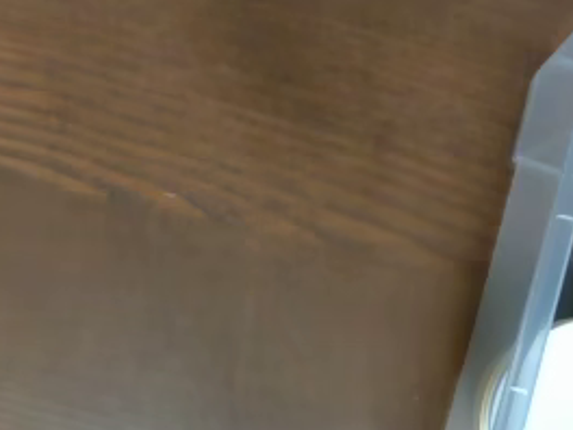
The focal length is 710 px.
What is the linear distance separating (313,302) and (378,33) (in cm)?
17.9

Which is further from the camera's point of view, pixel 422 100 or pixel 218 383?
pixel 422 100

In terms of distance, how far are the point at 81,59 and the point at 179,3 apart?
69 mm

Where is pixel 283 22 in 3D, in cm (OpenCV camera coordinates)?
(-0.1, -12.0, 45.6)

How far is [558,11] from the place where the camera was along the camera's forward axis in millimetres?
484

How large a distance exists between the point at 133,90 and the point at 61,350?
0.529 ft

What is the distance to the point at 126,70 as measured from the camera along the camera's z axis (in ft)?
1.441

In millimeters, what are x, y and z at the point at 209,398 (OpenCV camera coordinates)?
(-46, 110, 418)

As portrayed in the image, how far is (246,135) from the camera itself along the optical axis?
1.455 ft

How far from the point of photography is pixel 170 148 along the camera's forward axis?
0.436 m

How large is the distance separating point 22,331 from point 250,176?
0.531 feet

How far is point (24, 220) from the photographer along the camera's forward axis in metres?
0.419

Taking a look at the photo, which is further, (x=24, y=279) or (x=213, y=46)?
(x=213, y=46)

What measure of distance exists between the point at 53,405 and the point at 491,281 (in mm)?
276

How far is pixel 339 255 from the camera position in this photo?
1.446 feet

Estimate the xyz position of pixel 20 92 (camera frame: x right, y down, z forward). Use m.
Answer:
(-0.156, -0.072, 0.429)

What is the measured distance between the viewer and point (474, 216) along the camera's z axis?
456 millimetres

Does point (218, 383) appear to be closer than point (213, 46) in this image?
Yes

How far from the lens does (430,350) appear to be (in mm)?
440

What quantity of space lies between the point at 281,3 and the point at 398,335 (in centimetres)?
22.3

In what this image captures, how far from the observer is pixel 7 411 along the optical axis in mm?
403
